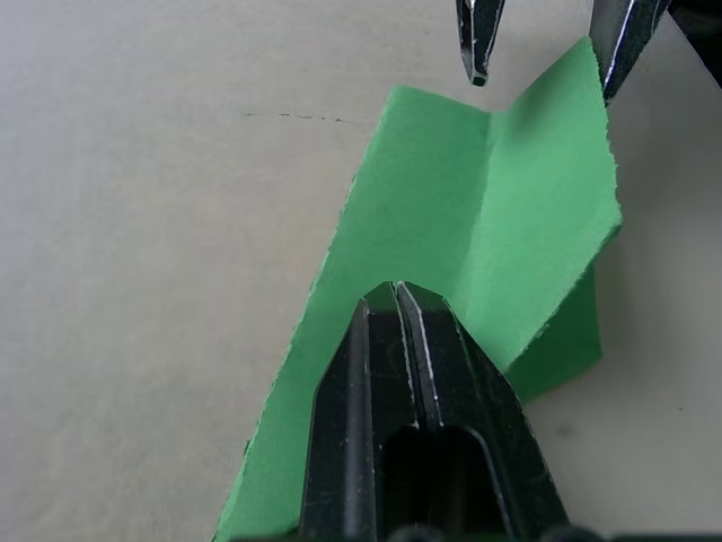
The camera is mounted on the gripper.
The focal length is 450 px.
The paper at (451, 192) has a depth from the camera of 0.12m.
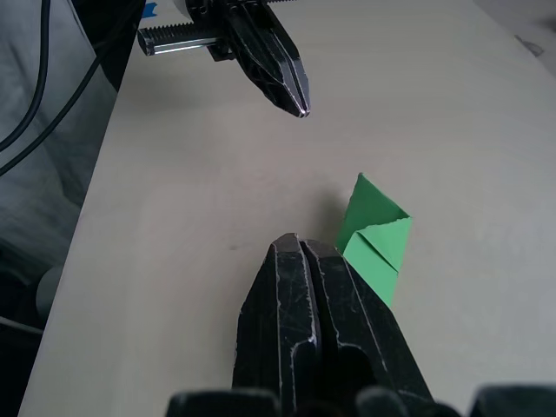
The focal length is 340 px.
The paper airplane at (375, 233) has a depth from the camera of 0.17m.
